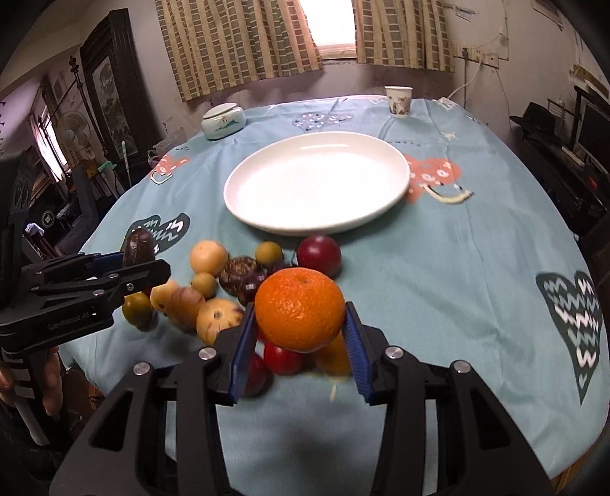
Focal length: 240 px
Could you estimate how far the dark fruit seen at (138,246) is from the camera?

139 millimeters

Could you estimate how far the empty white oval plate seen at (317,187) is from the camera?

317 millimeters

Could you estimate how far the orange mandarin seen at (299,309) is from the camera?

92 millimeters

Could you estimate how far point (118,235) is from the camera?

353 millimeters

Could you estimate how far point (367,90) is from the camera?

980 millimeters

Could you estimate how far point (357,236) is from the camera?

246 millimeters

